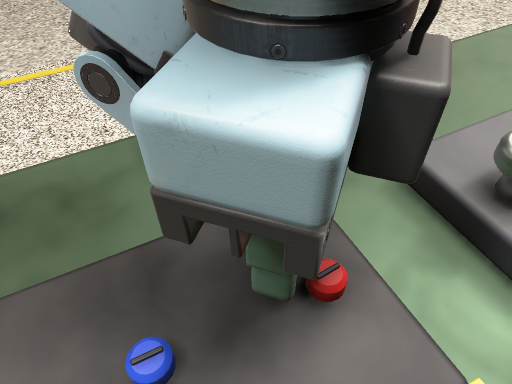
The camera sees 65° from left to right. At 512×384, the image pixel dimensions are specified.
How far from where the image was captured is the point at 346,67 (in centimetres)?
9.2

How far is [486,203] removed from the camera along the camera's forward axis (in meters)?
0.23

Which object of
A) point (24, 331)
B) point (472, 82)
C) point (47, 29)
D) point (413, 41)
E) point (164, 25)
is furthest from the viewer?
point (47, 29)

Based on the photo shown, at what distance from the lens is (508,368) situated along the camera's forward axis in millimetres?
193

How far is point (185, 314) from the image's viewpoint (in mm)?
193

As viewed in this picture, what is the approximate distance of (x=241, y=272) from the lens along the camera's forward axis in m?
0.21

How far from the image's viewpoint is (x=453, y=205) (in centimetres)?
24.3

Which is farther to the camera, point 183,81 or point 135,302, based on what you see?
point 135,302

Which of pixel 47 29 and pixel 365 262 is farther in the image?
pixel 47 29

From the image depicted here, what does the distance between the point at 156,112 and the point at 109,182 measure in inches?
8.57

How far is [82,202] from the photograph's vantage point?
27.2 cm

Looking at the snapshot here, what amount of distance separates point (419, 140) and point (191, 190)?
6.5 centimetres

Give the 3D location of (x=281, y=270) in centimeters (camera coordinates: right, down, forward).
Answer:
(1.1, 3.3, 16.9)

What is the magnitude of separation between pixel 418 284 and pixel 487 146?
0.363 feet

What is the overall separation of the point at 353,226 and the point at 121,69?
20.99 inches

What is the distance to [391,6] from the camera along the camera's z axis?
0.09 metres

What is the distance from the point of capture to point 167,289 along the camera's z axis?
203 mm

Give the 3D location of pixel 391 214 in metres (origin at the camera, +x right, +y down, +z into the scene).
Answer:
(0.088, 0.015, 0.261)

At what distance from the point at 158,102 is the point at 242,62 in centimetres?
2.3

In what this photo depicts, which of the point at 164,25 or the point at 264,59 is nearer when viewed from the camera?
the point at 264,59

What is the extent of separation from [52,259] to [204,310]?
10.8 cm

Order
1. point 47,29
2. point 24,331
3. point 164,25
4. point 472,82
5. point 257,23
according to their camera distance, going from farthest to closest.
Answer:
point 47,29
point 164,25
point 472,82
point 24,331
point 257,23

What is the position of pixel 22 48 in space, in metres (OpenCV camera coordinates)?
(-1.314, -0.808, 2.260)
